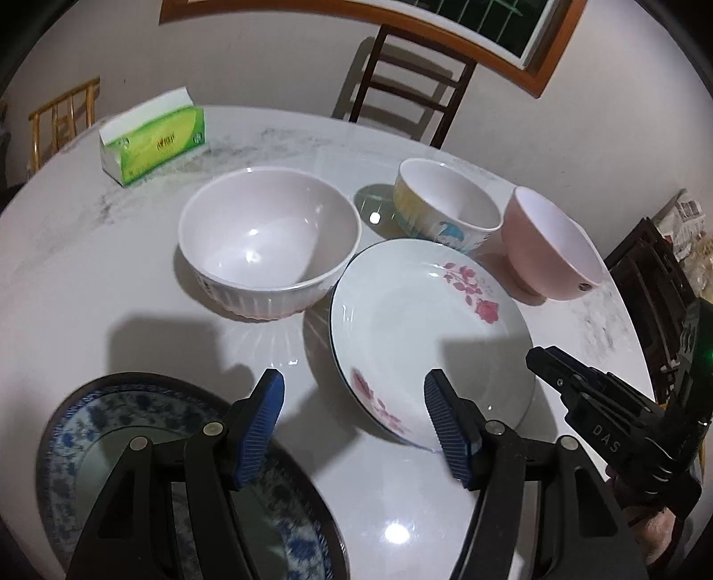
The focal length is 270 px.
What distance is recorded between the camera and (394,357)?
19.3 cm

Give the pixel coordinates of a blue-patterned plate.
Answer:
(79, 428)

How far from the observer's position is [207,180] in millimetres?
251

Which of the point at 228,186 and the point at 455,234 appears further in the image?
the point at 455,234

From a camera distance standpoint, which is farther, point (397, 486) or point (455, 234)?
point (455, 234)

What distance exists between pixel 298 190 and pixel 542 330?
28.8 centimetres

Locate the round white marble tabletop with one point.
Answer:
(89,267)

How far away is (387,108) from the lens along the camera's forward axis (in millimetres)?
852

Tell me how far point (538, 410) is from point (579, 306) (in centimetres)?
23.2

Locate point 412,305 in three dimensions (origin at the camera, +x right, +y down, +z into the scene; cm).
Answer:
(4.7, 0.2, 22.3)

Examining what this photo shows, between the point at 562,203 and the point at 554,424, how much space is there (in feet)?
4.978

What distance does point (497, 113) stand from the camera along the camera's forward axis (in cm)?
81.8

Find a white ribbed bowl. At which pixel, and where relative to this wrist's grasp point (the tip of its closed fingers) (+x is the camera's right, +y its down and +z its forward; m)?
(267, 241), offset (-0.070, -0.085, 0.079)

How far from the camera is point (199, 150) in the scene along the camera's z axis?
0.931 ft

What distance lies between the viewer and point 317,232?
0.206 meters

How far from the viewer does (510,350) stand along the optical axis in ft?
0.681

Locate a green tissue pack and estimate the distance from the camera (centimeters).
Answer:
(153, 138), 21.1 centimeters

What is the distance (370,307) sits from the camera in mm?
206

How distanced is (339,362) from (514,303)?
171mm

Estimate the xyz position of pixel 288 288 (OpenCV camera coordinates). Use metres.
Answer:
(-0.032, -0.007, 0.129)
